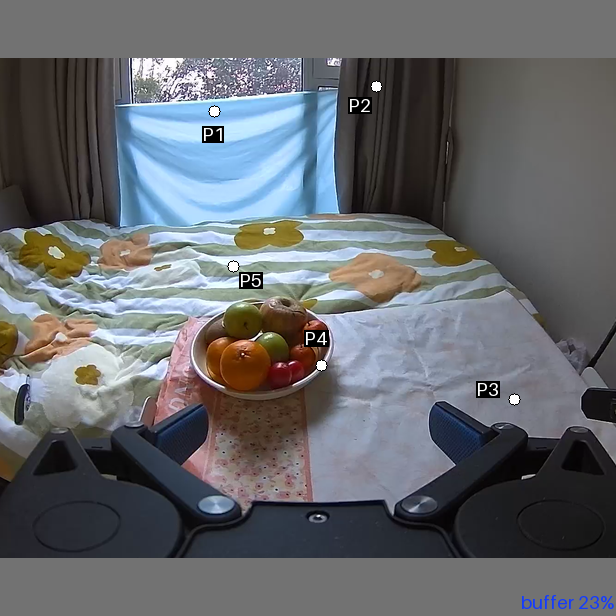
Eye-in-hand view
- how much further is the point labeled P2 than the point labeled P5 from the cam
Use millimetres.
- Approximately 213 mm.
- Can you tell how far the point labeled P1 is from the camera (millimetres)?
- Approximately 1432 mm.
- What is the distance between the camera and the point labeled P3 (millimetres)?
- Approximately 417 mm.
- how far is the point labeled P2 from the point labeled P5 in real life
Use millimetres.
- Approximately 1076 mm.
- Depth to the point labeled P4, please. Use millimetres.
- Approximately 434 mm.
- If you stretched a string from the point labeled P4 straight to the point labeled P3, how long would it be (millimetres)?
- Approximately 285 mm.
